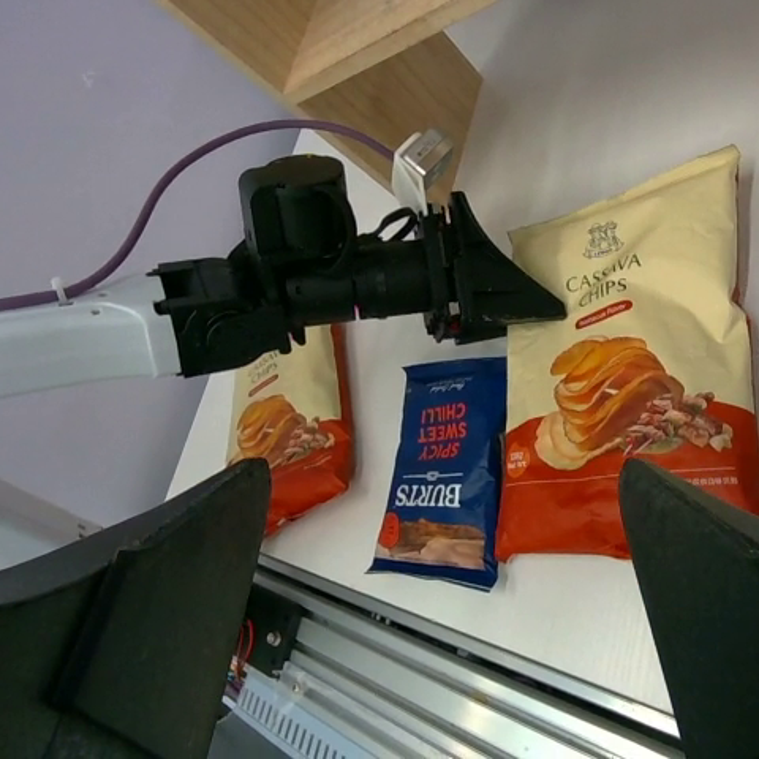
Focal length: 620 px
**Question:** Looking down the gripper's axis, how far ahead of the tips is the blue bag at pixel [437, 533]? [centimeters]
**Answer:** 14.8

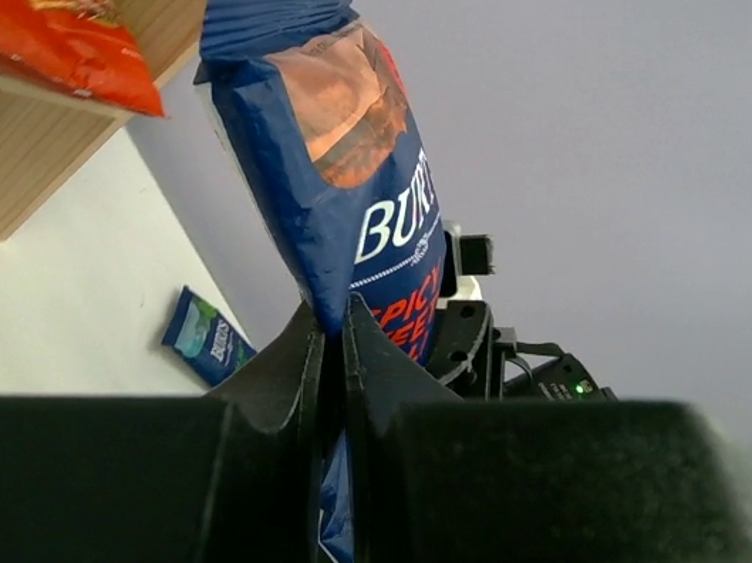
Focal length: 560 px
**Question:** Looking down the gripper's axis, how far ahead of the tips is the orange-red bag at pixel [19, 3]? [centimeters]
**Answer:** 27.3

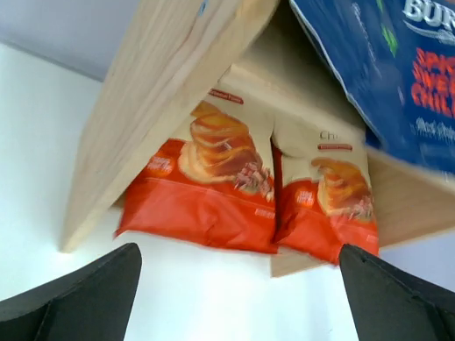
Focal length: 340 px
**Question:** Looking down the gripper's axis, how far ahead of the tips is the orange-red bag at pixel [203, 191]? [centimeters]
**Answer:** 15.5

